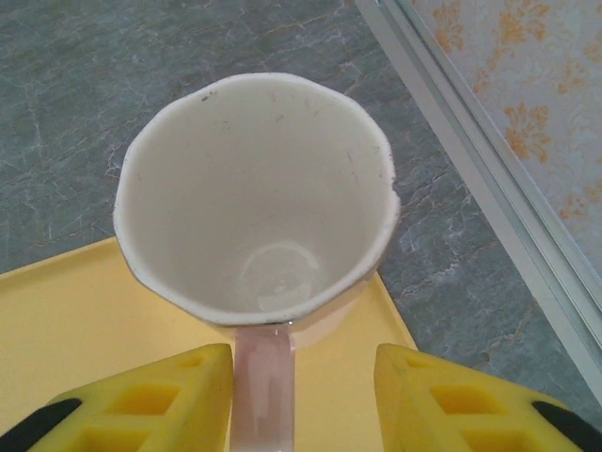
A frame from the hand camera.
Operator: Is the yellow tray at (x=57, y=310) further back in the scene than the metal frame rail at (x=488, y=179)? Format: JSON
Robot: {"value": false}
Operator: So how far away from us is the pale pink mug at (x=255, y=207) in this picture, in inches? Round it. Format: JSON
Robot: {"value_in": 6}
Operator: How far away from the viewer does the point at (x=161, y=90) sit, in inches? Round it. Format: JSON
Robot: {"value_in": 11}
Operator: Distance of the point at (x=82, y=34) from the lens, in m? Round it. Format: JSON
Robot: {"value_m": 0.31}
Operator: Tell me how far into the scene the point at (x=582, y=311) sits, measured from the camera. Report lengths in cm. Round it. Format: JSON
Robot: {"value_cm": 23}
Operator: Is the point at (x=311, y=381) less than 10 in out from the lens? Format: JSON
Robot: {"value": true}
